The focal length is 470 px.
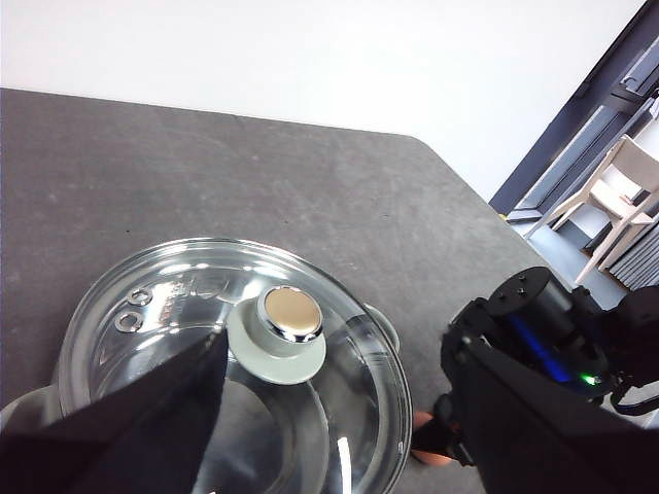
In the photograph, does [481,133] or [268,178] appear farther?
[481,133]

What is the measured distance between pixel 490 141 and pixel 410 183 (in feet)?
1.84

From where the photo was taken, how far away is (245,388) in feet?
1.45

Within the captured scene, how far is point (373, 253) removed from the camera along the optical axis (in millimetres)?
714

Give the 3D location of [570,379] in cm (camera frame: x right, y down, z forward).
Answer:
(16.5, 9.3, 33.1)

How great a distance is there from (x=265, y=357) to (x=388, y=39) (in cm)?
78.2

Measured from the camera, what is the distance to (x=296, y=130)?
899 millimetres

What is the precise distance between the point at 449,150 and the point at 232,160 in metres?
0.76

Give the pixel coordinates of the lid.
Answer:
(238, 341)

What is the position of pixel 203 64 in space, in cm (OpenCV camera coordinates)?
(-21.1, -29.0, 74.1)

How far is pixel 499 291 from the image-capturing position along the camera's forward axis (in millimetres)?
393

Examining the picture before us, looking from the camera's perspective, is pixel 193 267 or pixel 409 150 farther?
pixel 409 150

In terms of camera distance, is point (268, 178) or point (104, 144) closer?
point (104, 144)

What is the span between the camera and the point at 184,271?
1.233 feet

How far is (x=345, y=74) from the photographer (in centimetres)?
90.5

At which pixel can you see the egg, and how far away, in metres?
[435, 458], 0.476 metres

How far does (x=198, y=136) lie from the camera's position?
2.398 feet

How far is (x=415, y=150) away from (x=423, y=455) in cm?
76.2

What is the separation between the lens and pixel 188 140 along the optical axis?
712 mm
